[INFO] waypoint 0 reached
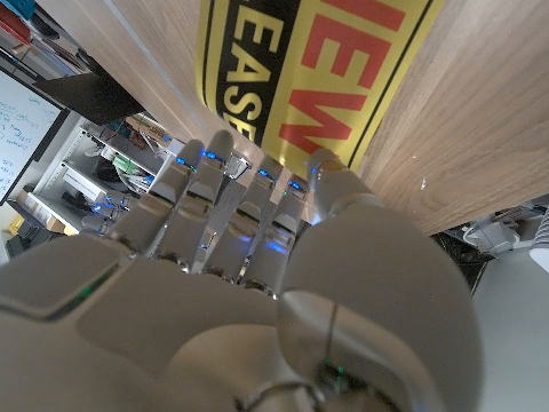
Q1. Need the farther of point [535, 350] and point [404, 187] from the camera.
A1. point [535, 350]

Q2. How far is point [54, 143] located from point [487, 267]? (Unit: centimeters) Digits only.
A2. 319

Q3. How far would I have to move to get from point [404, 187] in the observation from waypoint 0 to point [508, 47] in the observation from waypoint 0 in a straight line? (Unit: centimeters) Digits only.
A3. 19

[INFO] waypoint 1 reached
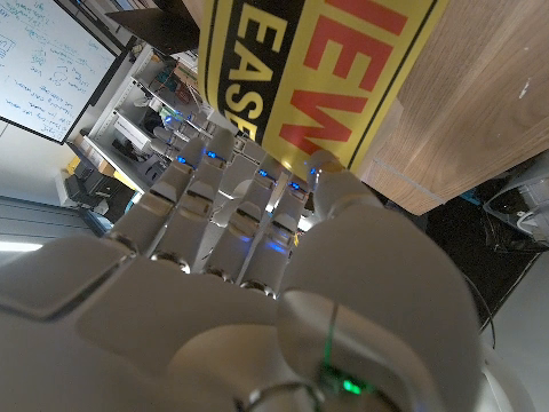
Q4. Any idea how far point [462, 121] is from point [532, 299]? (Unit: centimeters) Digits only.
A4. 165

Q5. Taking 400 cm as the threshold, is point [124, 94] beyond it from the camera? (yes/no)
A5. No.

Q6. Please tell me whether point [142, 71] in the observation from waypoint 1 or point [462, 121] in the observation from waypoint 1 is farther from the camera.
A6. point [142, 71] in the observation from waypoint 1

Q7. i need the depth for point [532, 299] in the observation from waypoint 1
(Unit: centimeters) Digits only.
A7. 144

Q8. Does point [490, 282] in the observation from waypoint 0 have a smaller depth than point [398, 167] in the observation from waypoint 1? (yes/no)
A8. No.

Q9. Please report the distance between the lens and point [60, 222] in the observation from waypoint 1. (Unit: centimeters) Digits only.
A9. 229

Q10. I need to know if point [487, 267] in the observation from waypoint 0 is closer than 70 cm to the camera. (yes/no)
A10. No.

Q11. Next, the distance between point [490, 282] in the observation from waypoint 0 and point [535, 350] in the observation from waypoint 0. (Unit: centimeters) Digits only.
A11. 47

